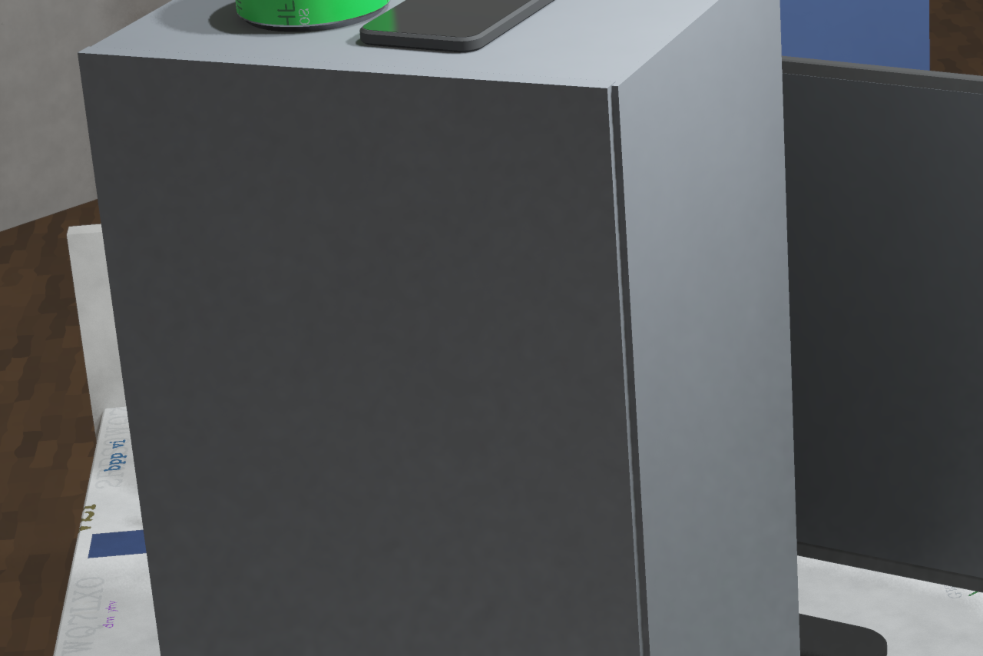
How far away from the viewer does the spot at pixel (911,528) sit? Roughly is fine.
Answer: I'd say 1.8 m.
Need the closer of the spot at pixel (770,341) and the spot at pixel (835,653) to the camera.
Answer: The spot at pixel (770,341), by the look of it.
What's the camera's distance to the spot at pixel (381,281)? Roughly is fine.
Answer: Its depth is about 1.4 m.
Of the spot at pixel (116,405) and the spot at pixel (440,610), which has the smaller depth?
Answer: Looks like the spot at pixel (440,610).
